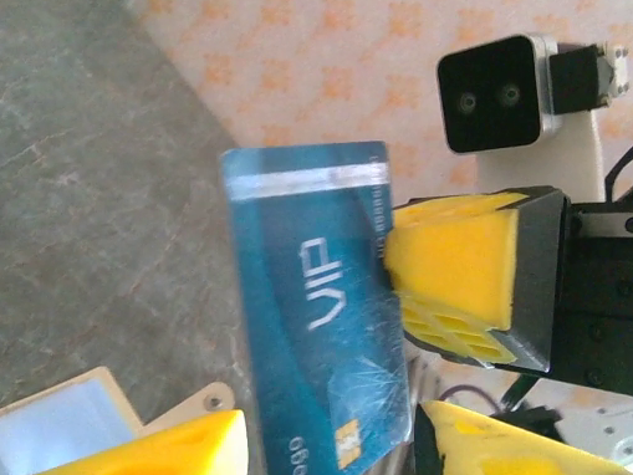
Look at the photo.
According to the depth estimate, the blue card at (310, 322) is 11.3 centimetres from the camera.
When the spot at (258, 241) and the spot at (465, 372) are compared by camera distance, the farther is the spot at (465, 372).
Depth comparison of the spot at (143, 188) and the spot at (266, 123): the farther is the spot at (266, 123).
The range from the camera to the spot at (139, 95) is 56.1 centimetres.
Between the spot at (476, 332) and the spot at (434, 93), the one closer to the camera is the spot at (476, 332).
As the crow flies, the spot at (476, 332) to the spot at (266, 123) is 64.9 centimetres.
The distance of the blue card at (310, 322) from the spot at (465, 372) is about 66.8 centimetres.
